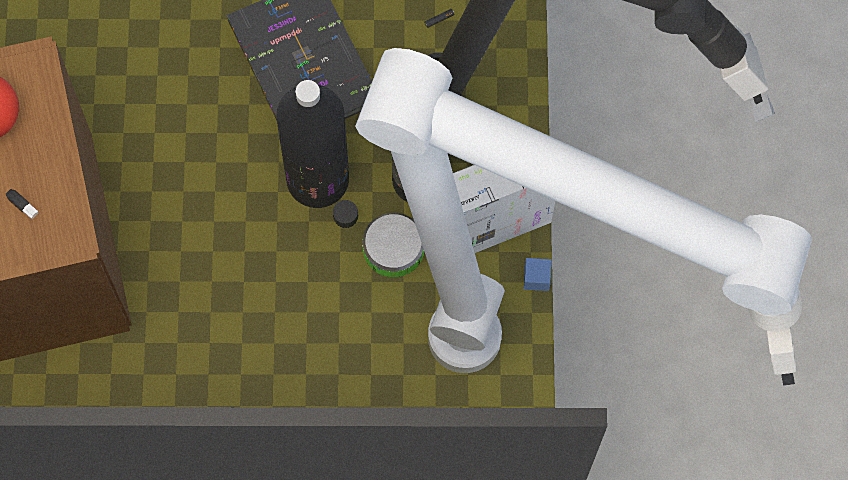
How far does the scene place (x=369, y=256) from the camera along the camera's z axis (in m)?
2.79

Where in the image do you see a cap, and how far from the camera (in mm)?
(345,213), 2821 mm

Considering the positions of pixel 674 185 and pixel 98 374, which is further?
pixel 674 185

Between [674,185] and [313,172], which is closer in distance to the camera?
[313,172]

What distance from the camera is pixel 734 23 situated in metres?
3.66

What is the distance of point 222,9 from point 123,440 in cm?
92.3

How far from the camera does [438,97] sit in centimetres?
205.3

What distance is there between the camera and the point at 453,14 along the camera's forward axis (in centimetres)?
293.3

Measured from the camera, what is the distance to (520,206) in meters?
2.71

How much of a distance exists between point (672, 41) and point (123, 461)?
1.67 m

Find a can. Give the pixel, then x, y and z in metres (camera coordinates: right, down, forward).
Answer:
[392,245], at (-0.043, 0.007, 2.790)

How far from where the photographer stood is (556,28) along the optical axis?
11.976ft

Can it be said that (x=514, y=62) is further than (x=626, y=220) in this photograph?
Yes

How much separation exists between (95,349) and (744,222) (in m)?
1.00

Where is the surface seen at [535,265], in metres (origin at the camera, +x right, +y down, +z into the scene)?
(0.152, 0.035, 2.783)

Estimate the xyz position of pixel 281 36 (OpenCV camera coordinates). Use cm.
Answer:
(-20.3, -28.9, 290.8)

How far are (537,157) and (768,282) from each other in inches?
11.11

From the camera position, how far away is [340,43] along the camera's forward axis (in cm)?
290.5

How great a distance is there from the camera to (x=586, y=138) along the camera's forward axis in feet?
11.75
